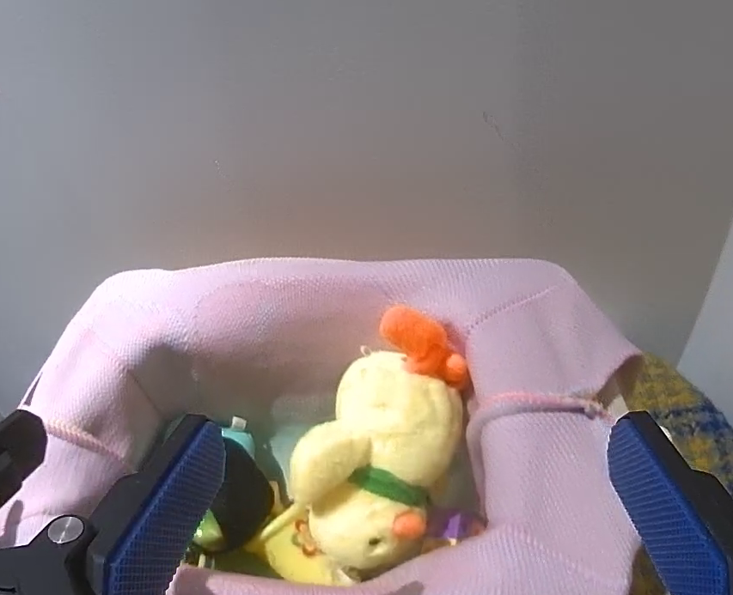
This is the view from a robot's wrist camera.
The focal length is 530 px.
What's nearer the camera in this picture, the green collar at [390, 488] or the point at [493, 543]?
The point at [493, 543]
Estimate the distance between the camera and the point at [59, 476]. (in cm) Round it.
Around 22 cm
From where the camera sits, does the point at [645, 19] lie nearer than the point at [688, 327]? Write 1 for yes and 0 for no.
1
